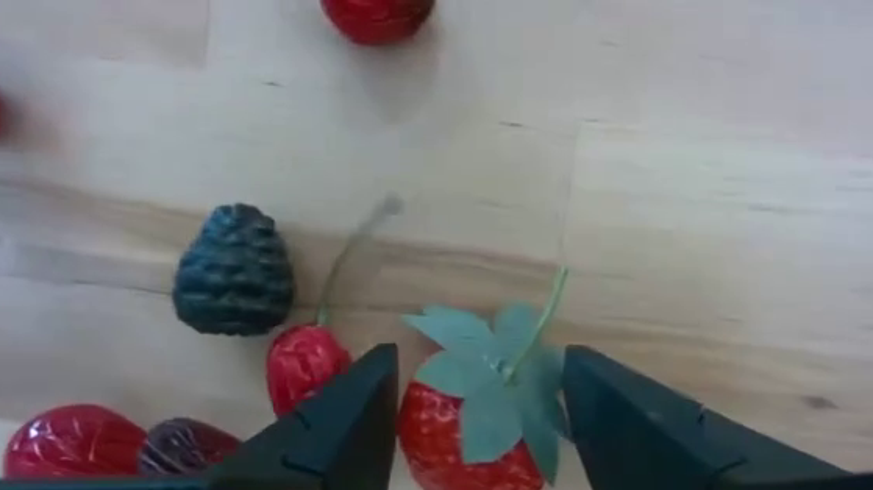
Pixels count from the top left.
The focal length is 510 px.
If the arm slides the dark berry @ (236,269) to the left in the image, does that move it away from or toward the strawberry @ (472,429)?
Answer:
away from
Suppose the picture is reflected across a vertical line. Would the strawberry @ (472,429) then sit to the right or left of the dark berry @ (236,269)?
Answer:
left
